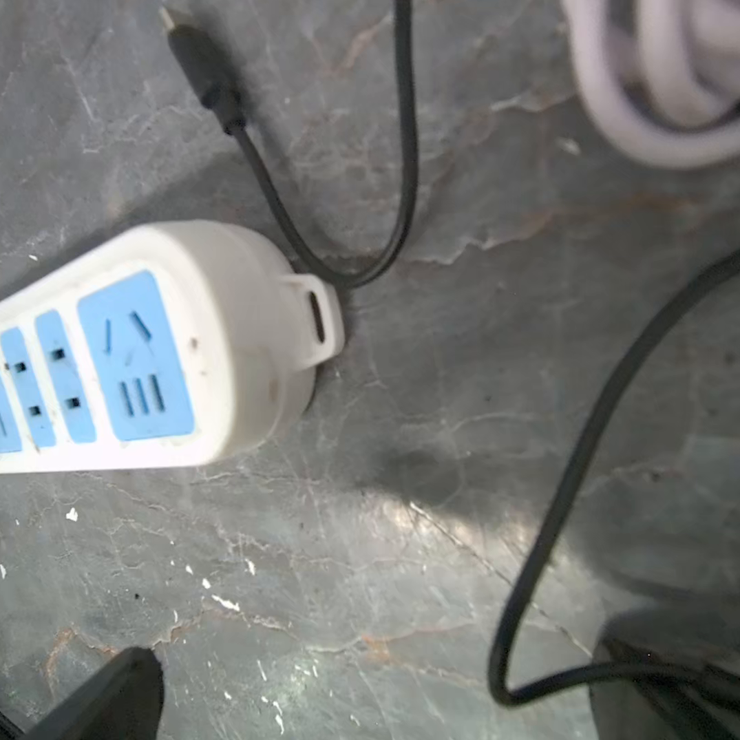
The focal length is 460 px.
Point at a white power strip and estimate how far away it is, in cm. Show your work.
Pixel: (152, 356)
Edges: (118, 236), (133, 467)
Size in pixels = √((133 - 118)² + (467 - 236)²) = 231 px
Physical size ≈ 5.3 cm
Distance = focal length · physical size / size in pixels = 460 · 5.3 / 231 = 10.6 cm
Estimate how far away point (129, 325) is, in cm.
10.5
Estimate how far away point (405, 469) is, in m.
0.111
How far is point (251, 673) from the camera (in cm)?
16.5
